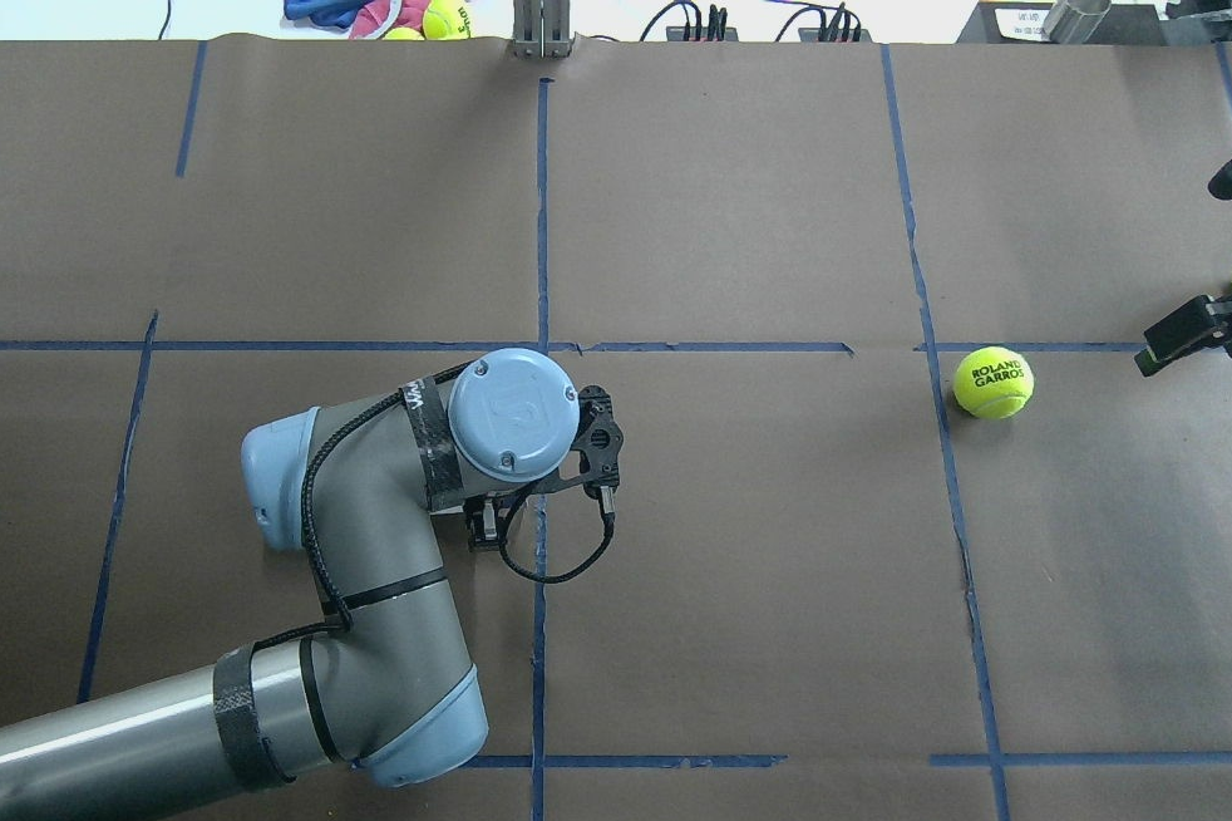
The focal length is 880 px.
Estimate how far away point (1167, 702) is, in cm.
78.0
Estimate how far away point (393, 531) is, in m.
0.50
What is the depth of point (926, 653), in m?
0.79
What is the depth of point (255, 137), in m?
0.98
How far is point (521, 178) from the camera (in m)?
0.97
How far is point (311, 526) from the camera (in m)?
0.50
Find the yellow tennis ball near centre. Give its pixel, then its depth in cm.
(989, 382), 82.3 cm
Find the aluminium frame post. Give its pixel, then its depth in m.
(542, 28), 0.992 m
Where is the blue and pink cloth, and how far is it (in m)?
(364, 16), 1.166 m
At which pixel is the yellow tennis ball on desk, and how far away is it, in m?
(440, 19), 1.116 m
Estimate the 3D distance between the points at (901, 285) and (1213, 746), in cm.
50.8
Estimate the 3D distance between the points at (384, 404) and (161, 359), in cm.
48.6
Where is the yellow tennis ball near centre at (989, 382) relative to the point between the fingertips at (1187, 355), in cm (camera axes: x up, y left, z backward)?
-2.0, 15.4, -4.5
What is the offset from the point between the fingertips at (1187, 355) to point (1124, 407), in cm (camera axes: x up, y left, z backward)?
-4.1, -0.9, -10.1
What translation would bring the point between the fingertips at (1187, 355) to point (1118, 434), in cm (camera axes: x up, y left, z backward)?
-6.9, 0.7, -8.5
